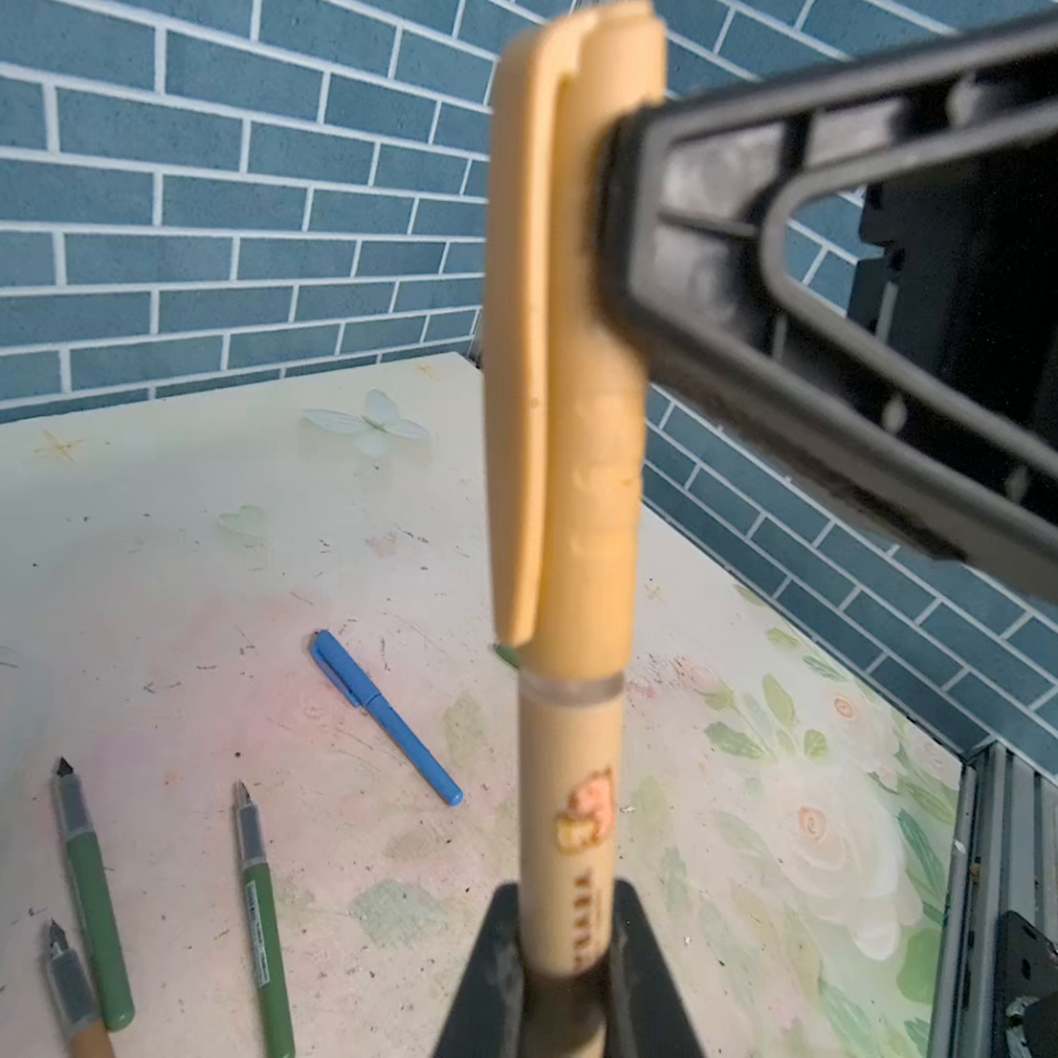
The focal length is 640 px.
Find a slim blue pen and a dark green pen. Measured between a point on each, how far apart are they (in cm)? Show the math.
Slim blue pen: at (338, 665), depth ~ 40.6 cm
Dark green pen: at (254, 872), depth ~ 30.7 cm
Gap in the image plane ~ 7.2 cm
Depth gap = 40.6 - 30.7 = 9.9 cm
Distance = sqrt(gap in the image plane**2 + depth gap**2) = sqrt(7.2**2 + 9.9**2) = 12.2 cm
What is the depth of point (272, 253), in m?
0.53
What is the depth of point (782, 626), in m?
0.65
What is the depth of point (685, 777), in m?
0.46
